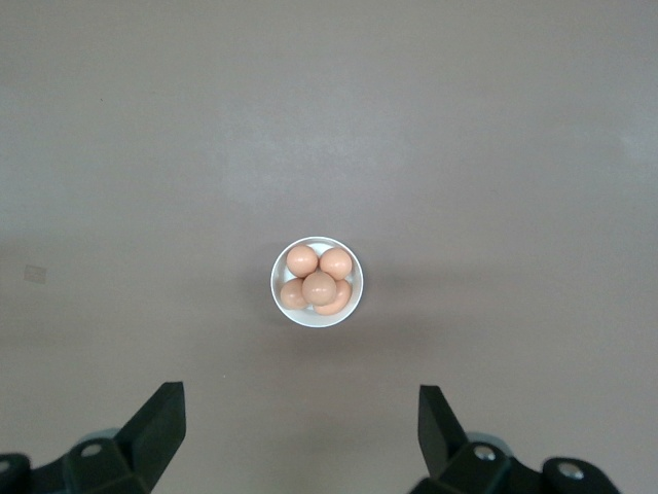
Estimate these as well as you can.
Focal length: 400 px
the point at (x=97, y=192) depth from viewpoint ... 54.8 centimeters
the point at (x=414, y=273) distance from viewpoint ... 56.3 centimeters
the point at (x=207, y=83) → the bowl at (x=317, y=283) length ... 30.6 centimeters
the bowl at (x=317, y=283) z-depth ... 49.9 centimeters
